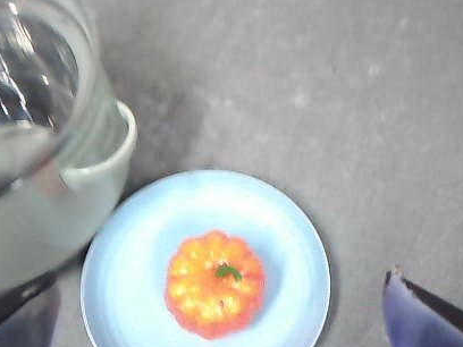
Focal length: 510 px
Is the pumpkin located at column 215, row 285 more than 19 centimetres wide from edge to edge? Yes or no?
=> No.
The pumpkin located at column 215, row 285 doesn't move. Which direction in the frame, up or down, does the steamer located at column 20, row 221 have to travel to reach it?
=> Down.
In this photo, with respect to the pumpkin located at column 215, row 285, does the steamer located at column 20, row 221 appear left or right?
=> Left.
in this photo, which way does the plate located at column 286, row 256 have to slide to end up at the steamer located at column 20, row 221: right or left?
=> Left.
